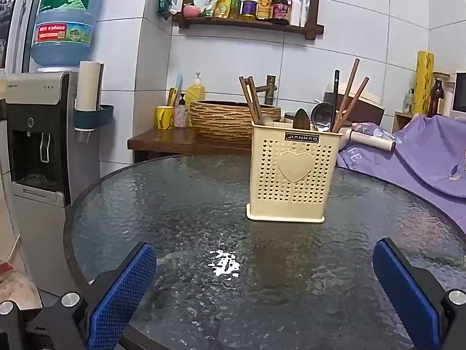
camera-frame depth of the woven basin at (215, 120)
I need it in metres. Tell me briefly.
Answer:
It's 0.983 meters away.
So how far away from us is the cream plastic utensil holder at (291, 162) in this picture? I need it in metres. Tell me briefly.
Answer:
Roughly 0.418 meters from the viewpoint.
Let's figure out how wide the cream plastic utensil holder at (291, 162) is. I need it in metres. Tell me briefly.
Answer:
I'd estimate 0.132 meters.
